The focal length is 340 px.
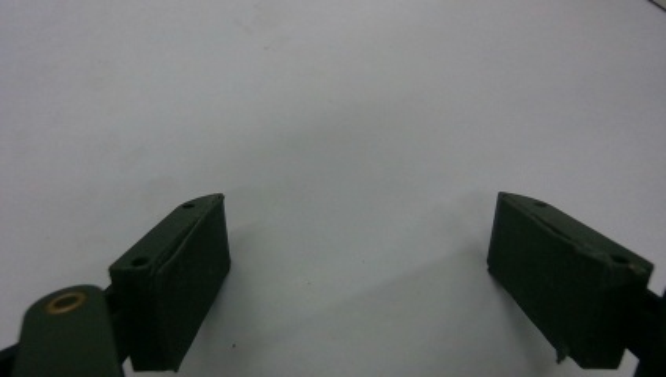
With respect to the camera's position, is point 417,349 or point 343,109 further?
point 343,109

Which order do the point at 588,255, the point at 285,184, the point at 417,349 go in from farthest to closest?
1. the point at 285,184
2. the point at 417,349
3. the point at 588,255

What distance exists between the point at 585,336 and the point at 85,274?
0.374 ft

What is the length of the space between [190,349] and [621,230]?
134mm

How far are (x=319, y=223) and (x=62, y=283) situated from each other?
0.231ft

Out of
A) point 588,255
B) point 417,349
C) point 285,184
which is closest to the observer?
point 588,255

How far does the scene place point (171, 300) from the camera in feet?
0.209

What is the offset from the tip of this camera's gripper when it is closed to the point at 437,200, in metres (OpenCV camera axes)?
(0.025, -0.004, 0.001)

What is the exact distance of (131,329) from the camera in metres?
0.061

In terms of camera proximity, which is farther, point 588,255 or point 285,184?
point 285,184

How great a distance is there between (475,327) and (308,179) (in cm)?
6.8

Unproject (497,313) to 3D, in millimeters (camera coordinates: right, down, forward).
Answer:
(47, 36, 97)

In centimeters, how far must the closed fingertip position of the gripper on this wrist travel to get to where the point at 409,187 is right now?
1.8

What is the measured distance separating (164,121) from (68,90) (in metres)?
0.046

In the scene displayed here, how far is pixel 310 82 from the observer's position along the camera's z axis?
0.463 ft

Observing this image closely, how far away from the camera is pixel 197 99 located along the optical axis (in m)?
0.136

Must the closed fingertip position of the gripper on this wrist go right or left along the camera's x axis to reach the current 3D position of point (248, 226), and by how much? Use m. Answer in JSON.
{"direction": "left", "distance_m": 0.037}

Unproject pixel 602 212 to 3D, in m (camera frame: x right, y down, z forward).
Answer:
(0.090, 0.008, 0.113)

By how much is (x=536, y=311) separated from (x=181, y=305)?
0.075 meters

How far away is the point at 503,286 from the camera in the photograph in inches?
3.50

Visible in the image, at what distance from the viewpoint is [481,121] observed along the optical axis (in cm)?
13.1

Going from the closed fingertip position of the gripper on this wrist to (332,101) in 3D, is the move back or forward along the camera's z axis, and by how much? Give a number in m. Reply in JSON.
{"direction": "forward", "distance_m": 0.023}

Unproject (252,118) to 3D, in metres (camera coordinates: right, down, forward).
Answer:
(-0.031, -0.027, 0.131)

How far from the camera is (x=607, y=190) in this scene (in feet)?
0.383

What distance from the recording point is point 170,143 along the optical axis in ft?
0.410

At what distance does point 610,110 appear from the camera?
0.441ft

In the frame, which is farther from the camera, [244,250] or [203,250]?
[244,250]
